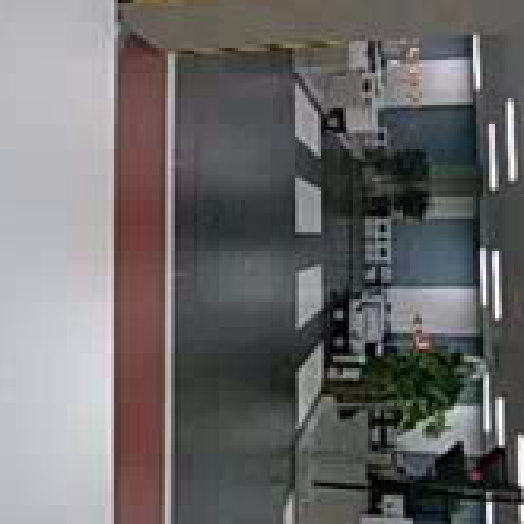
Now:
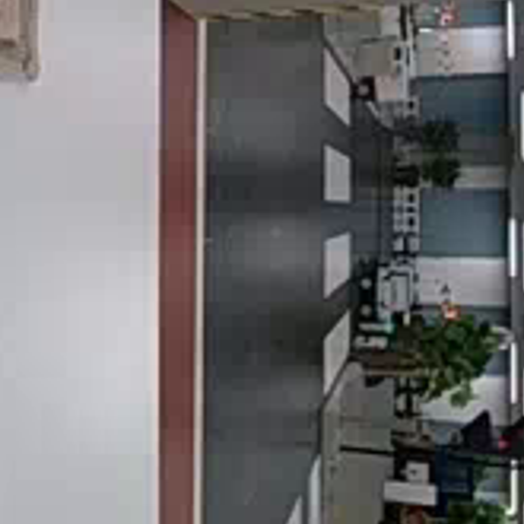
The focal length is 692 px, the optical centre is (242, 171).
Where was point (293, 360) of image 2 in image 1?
[267, 394]
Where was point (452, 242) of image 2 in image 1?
[424, 272]
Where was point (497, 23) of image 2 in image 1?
[463, 56]
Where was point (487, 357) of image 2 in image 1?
[460, 387]
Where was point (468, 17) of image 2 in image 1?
[433, 51]
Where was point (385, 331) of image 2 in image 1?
[358, 363]
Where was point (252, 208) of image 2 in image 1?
[223, 239]
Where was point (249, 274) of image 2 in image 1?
[221, 306]
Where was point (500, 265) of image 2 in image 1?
[471, 294]
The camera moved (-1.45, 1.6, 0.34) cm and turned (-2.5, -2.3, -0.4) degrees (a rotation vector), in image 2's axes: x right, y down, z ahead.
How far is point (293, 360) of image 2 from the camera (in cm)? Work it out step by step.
Match in image 1: (267, 394)
Lens distortion: small
With the camera's turn undone = (267, 394) rotated by (2.5, 2.3, 0.4) degrees = (293, 362)
Disparity in y = 362 − 360 = 2 px, too small to triangulate
Estimated depth ≈ 516.7 cm
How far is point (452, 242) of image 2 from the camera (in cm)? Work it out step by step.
Match in image 1: (424, 272)
Lens distortion: small
With the camera's turn undone = (424, 272) rotated by (2.5, 2.3, 0.4) degrees = (452, 244)
Disparity in y = 244 − 242 = 2 px, too small to triangulate
Estimated depth ≈ 847.8 cm
